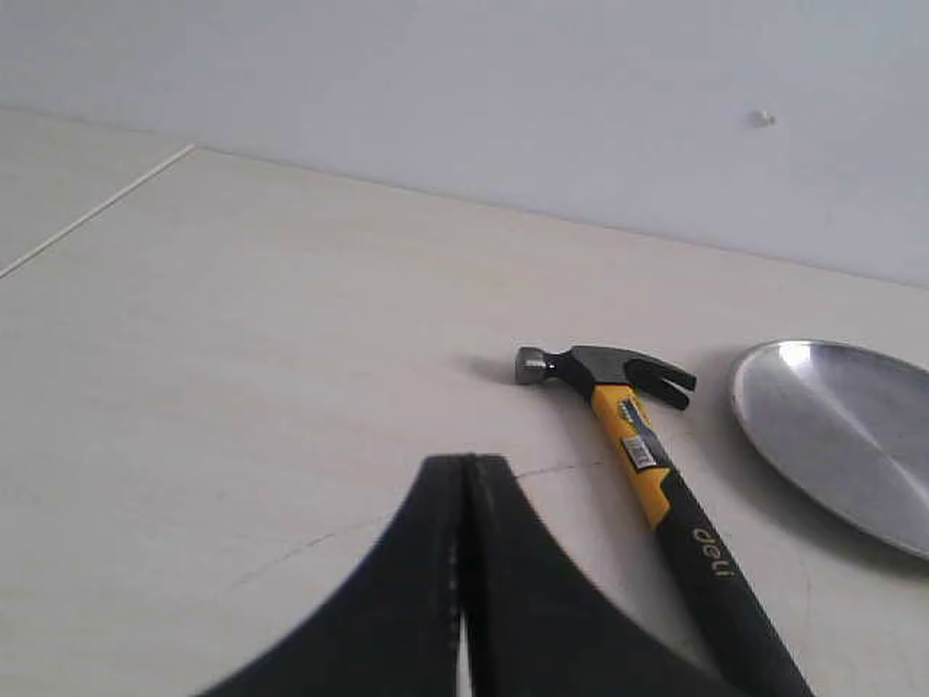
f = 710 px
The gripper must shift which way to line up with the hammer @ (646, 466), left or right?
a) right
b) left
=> a
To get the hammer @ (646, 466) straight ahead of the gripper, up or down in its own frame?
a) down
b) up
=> a
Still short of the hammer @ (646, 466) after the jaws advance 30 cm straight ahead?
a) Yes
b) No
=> b
